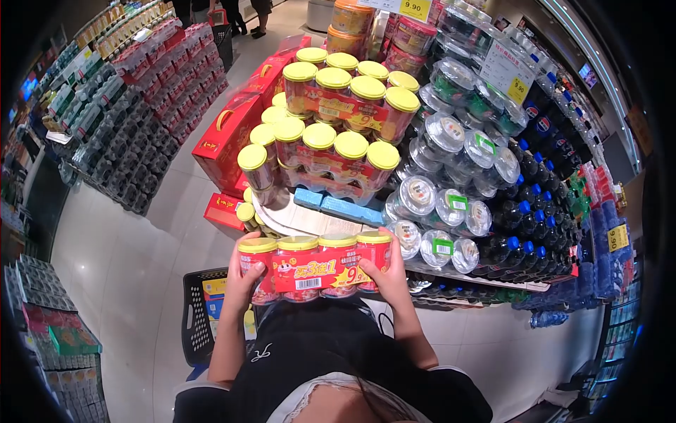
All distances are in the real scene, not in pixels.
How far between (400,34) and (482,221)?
455 mm

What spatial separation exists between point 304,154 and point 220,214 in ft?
1.849

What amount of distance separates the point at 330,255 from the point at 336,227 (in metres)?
0.272

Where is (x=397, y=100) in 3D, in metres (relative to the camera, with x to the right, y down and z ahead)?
(0.122, -0.194, 0.336)

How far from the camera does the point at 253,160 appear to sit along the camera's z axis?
43.4 centimetres

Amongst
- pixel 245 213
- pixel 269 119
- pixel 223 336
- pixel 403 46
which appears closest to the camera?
pixel 223 336

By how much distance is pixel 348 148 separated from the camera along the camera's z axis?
0.411 m

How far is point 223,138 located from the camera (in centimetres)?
66.7

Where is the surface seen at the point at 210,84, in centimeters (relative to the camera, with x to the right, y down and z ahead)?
(-116.7, -124.1, 164.8)

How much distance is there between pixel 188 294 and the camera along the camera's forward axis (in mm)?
840

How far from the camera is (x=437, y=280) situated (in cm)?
70.6

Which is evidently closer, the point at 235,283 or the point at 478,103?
the point at 235,283

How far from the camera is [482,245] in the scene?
46.0 centimetres

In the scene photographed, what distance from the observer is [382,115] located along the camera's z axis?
36.2 cm

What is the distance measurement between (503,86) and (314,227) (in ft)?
1.989

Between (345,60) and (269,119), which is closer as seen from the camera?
(345,60)

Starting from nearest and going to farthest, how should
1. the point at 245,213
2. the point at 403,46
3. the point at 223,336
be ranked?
1. the point at 223,336
2. the point at 403,46
3. the point at 245,213

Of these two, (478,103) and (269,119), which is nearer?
(478,103)

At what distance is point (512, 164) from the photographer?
349 millimetres

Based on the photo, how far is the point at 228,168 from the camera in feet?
2.499

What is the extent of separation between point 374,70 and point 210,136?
23.40 inches

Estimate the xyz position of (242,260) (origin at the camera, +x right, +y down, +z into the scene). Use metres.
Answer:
(-0.136, 0.081, 0.319)

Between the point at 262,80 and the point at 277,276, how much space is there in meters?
0.836
